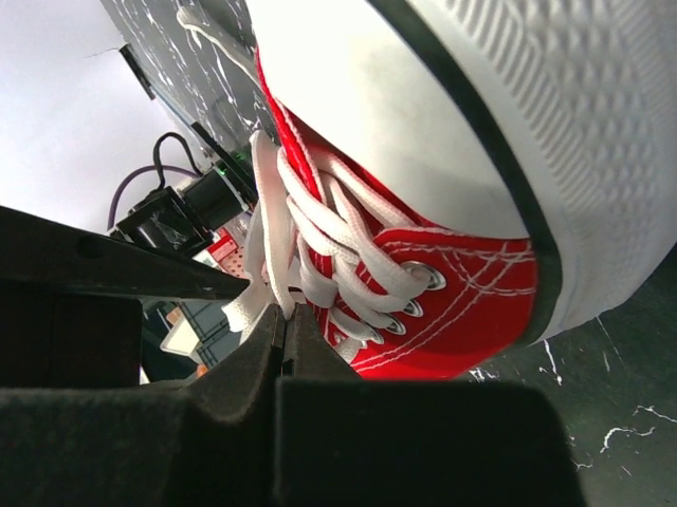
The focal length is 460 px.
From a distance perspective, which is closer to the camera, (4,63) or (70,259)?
(70,259)

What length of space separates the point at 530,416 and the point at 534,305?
0.059m

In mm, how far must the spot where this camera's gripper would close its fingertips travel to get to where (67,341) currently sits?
80

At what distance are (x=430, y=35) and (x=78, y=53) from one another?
722 mm

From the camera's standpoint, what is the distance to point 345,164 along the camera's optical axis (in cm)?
9.7

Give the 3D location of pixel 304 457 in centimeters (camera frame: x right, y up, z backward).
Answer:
(-0.2, -1.4, -3.0)

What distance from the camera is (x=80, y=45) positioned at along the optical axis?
24.07 inches

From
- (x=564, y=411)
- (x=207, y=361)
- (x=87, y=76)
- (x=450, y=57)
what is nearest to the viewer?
(x=450, y=57)

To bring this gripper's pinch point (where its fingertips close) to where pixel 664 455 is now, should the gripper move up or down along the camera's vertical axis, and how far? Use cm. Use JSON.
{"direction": "down", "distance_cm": 4.7}

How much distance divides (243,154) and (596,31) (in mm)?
401

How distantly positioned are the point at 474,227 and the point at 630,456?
0.506 feet

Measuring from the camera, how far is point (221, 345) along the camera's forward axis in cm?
258.7

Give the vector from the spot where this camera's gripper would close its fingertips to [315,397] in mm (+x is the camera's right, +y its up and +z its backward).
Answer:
(15, 9, 116)

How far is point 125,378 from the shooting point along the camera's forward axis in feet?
0.567

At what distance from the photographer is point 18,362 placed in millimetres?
140

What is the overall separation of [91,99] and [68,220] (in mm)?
222

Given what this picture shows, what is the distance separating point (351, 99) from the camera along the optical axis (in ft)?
0.227

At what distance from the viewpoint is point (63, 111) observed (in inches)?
25.63

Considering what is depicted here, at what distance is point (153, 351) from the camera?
2810 mm

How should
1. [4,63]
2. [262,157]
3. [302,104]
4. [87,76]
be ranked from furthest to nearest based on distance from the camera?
[87,76], [4,63], [262,157], [302,104]

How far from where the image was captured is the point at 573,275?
76mm

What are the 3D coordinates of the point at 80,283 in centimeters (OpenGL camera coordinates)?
(-8.2, -1.0, -14.1)

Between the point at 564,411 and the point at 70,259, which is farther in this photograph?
the point at 564,411

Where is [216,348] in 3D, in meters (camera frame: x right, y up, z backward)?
(-0.699, -0.541, -2.577)

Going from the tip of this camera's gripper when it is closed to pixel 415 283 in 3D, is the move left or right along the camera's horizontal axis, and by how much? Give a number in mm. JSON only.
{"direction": "right", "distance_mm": 32}

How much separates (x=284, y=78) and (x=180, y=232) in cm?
44.3

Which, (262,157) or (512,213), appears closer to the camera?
(512,213)
